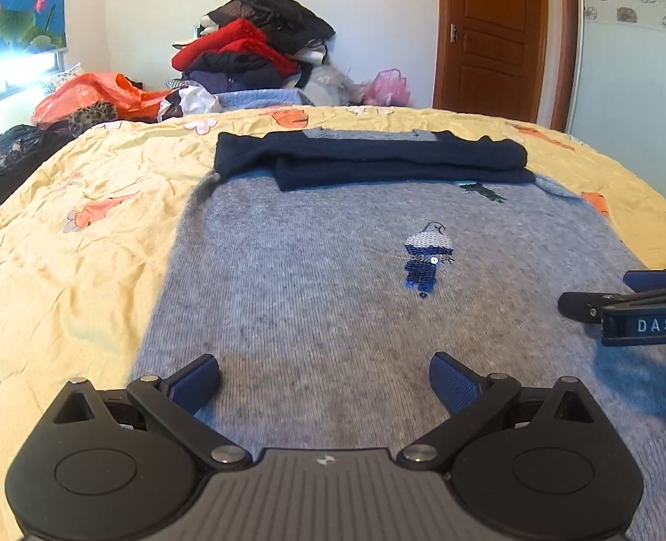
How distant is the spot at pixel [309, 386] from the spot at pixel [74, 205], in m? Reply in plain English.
The vector from the spot at pixel [74, 205] to the spot at pixel [309, 386] has a length of 0.349 m.
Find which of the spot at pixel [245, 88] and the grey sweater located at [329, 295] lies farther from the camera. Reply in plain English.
Out of the spot at pixel [245, 88] and the grey sweater located at [329, 295], the one further from the camera is the spot at pixel [245, 88].
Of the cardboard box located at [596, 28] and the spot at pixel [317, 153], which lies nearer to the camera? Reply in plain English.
I don't see any cardboard box in this image.
